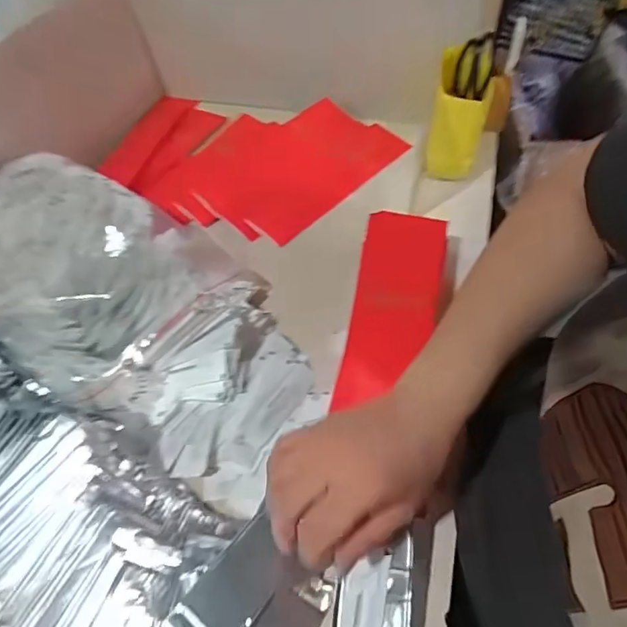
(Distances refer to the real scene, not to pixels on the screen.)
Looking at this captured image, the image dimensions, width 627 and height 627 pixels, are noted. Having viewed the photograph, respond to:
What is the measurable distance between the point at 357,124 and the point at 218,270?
0.34m

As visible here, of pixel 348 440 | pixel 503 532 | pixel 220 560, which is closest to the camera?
pixel 348 440

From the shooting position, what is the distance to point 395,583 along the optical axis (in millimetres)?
353

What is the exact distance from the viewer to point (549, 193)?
0.37 m

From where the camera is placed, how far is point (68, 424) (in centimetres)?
38.8

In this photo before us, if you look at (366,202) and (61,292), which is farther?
(366,202)

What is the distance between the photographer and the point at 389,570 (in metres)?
0.35

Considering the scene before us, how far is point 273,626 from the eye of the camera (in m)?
0.36

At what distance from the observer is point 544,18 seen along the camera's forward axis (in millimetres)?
721

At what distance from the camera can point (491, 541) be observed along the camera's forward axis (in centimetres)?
35.0

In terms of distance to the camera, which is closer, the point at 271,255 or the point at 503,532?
the point at 503,532

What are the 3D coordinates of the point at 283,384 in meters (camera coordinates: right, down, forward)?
(-0.030, 0.071, 0.481)

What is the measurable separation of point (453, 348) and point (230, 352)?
0.23 metres

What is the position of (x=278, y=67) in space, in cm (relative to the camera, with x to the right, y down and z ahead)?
(-6.8, -48.0, 95.8)

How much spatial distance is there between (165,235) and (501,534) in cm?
45.4

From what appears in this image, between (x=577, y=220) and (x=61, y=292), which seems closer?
(x=577, y=220)

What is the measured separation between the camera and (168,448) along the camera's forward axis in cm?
46.4

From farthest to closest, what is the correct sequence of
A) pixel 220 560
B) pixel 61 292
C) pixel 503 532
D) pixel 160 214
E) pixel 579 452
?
pixel 160 214 → pixel 61 292 → pixel 220 560 → pixel 503 532 → pixel 579 452

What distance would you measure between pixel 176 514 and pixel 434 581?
8.42 inches

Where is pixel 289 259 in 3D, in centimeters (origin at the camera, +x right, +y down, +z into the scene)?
(-3.1, -6.8, 62.2)

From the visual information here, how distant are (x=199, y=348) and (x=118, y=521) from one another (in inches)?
6.67

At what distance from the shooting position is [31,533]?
35.8 cm

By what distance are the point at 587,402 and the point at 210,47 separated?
891mm
